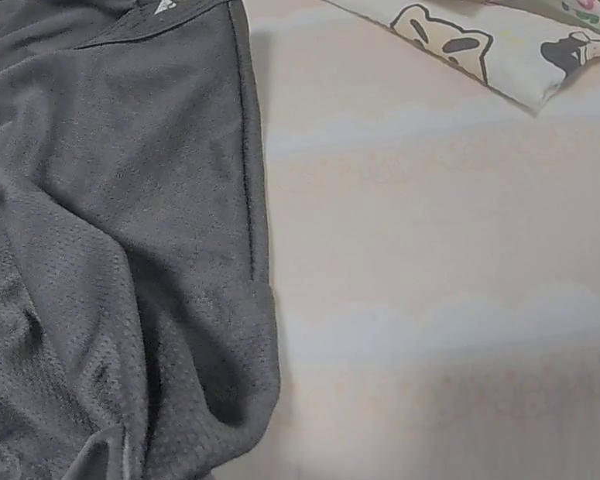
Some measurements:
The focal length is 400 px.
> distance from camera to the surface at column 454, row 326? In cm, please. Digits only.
12.0
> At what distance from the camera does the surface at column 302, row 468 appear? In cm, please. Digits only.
10.5
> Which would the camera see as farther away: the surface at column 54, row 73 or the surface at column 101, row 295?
surface at column 54, row 73
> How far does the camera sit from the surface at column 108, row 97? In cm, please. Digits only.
14.9
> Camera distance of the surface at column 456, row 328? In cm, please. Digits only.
12.0
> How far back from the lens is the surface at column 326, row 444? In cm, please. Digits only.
10.7
